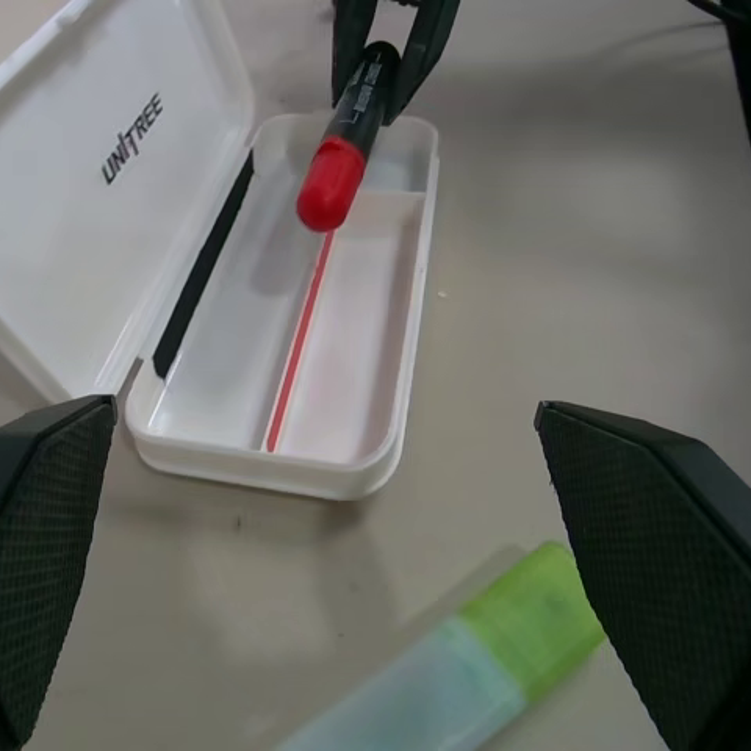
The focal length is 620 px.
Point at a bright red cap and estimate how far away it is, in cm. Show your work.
Pixel: (335, 176)
Edges: (307, 176), (354, 195)
Size in pixels = sqrt((354 - 307)**2 + (195 - 176)**2) = 51 px
Actual size ~ 1.6 cm
Depth = focal length * actual size / size in pixels = 620 * 1.6 / 51 = 19.5 cm
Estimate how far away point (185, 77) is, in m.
0.257
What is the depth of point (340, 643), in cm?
16.8
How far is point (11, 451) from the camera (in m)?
0.073
